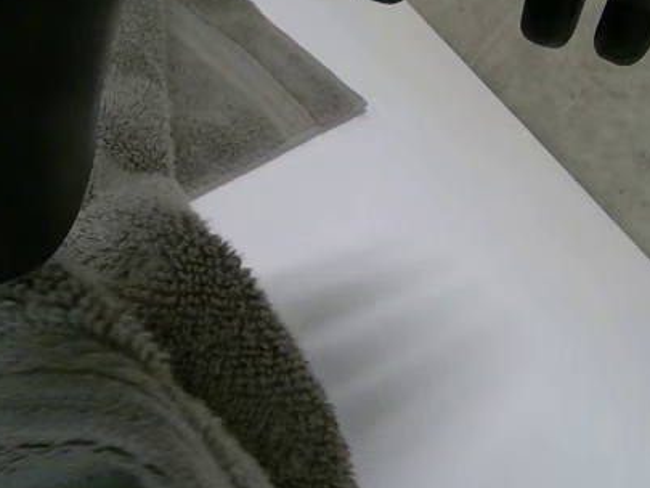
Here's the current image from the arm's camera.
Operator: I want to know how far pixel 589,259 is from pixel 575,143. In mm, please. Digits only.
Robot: 153
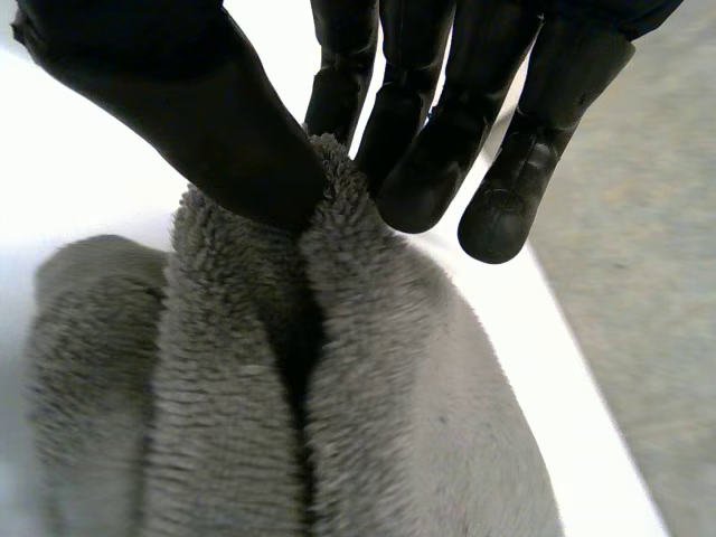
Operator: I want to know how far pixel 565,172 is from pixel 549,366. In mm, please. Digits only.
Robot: 356
